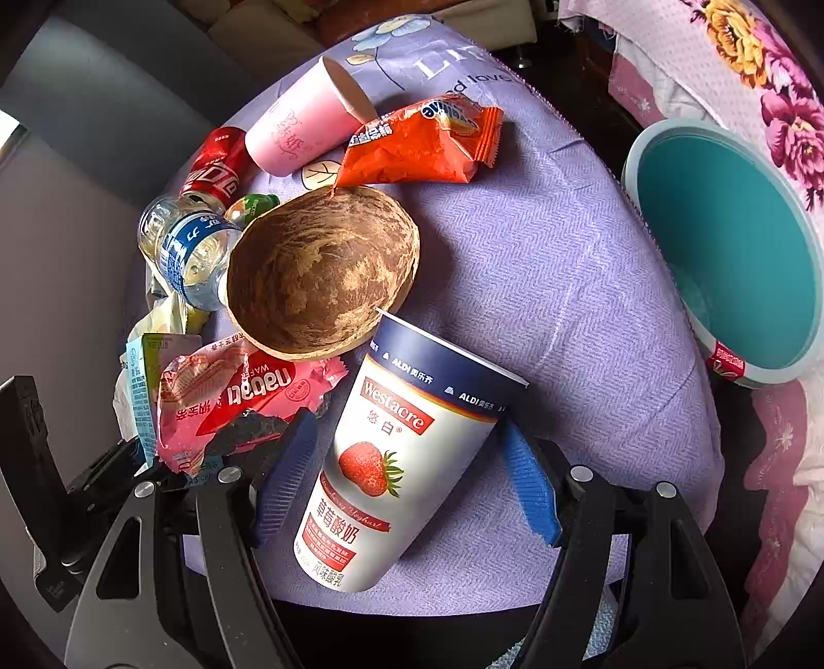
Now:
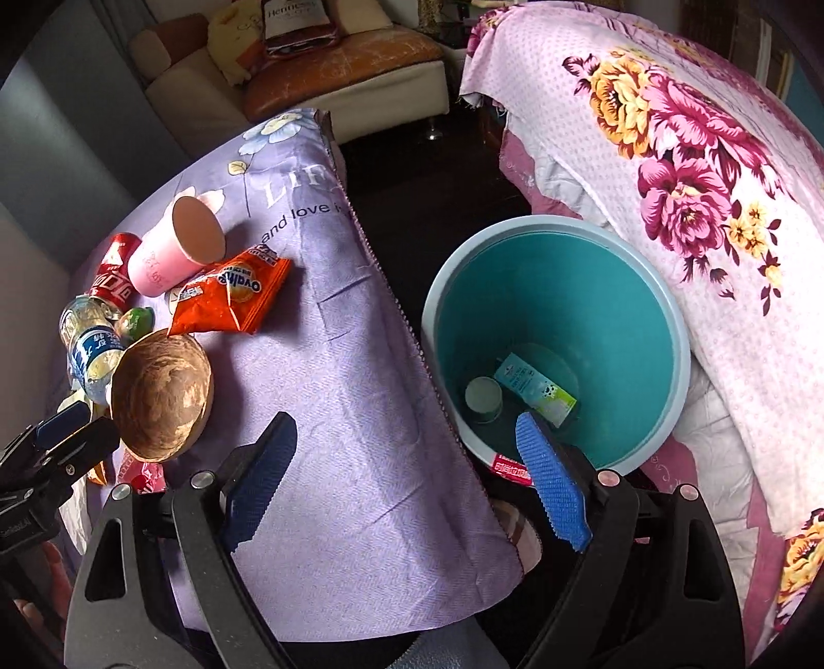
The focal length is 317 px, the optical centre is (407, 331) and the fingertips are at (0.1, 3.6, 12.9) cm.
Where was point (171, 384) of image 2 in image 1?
[322, 264]
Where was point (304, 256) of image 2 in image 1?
[507, 112]
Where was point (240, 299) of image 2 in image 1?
[461, 132]
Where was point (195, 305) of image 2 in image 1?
[378, 150]
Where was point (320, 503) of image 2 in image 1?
[594, 391]
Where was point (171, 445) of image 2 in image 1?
[331, 339]
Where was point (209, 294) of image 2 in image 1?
[403, 133]
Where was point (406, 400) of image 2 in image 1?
[659, 265]
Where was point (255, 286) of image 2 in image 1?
[472, 124]
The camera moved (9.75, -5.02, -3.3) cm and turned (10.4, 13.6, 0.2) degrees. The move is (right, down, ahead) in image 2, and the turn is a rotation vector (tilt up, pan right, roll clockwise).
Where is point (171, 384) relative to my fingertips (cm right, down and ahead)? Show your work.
Match in image 1: (322, 264)
Lens distortion: too large to triangulate
Estimated depth ≈ 19.8 cm
Right of the camera ≈ -18.7 cm
Down from the camera ≈ 4.2 cm
Offset = (right, down, depth) − fingertips = (-18.7, 4.2, 19.8) − (0.1, 3.6, 12.9) = (-18.8, 0.6, 6.9) cm
Between the fingers? no
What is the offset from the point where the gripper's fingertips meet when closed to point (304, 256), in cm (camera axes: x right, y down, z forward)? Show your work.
Match in image 1: (507, 112)
Lens distortion: too large to triangulate
Estimated depth ≈ 22.3 cm
Right of the camera ≈ -7.6 cm
Down from the camera ≈ -5.6 cm
Offset = (right, down, depth) − fingertips = (-7.6, -5.6, 22.3) − (0.1, 3.6, 12.9) = (-7.7, -9.2, 9.4) cm
Between the fingers? no
